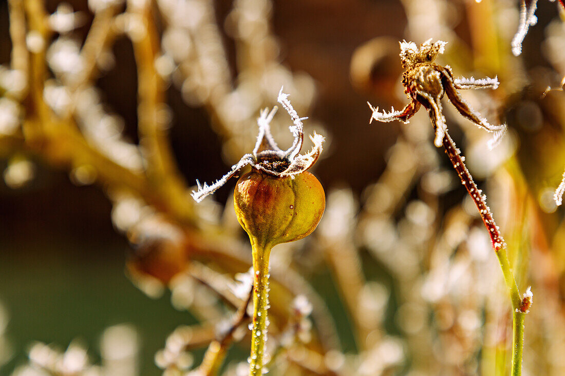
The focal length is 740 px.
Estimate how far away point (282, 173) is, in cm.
12.3
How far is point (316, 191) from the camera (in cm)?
12.3
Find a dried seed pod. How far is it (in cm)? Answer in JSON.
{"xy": [278, 207], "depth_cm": 12.3}
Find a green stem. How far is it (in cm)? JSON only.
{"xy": [259, 309], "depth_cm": 12.5}
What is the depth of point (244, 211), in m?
0.125
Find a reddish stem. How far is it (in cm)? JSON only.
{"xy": [473, 192], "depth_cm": 11.7}
